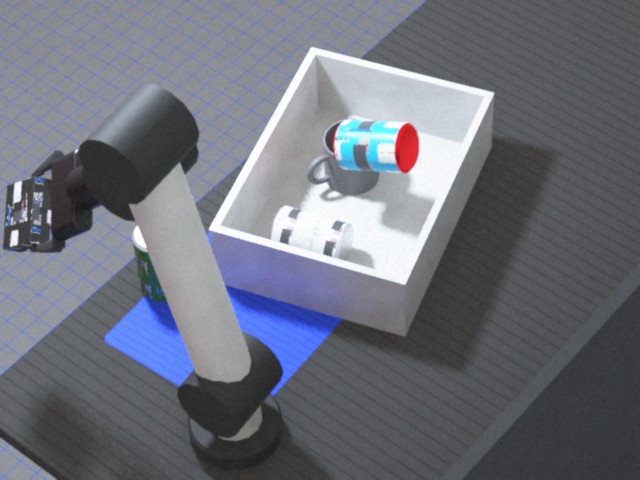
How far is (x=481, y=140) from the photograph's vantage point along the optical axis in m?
2.880

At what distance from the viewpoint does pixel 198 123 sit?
423.9 centimetres

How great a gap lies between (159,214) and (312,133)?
2.434 ft

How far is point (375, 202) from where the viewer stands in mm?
2897

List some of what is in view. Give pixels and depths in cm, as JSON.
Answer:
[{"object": "box", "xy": [27, 214], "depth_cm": 252.0}]

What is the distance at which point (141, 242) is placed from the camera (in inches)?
106.44

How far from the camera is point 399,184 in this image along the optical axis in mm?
2919

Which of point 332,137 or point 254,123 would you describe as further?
point 254,123

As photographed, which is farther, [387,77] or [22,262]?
[22,262]

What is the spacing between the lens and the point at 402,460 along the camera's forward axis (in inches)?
102.07

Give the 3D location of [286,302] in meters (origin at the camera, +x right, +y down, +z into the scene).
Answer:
(-0.049, 0.092, 2.779)

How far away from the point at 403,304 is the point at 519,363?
18.8 centimetres

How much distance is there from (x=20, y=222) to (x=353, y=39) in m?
1.977

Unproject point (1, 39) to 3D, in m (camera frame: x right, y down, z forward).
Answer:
(-0.749, -0.472, 4.440)

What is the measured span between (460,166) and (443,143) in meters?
0.193

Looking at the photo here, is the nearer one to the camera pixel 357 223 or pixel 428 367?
pixel 428 367

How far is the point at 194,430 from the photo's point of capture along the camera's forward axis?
2594 mm

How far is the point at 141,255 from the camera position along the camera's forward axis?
2710 mm
